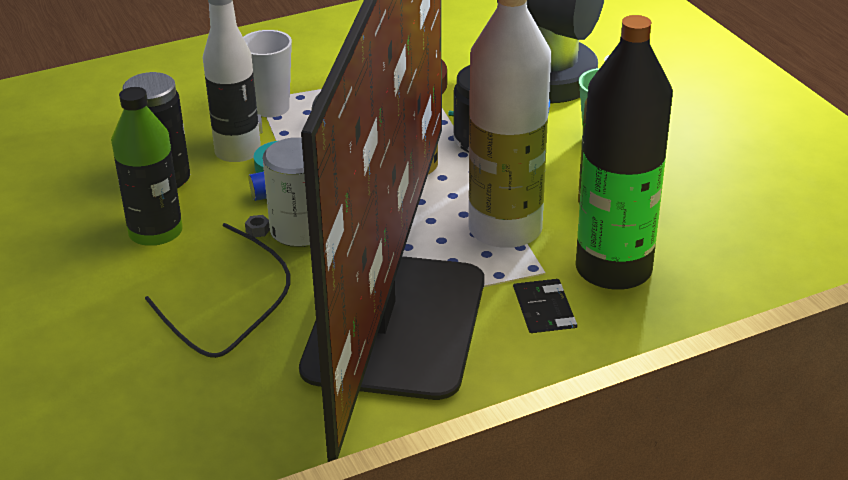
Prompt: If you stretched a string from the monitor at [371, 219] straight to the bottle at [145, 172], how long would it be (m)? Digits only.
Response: 0.39

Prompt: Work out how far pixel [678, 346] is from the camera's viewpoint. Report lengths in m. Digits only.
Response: 1.04

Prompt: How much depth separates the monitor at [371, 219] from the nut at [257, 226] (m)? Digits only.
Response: 0.35

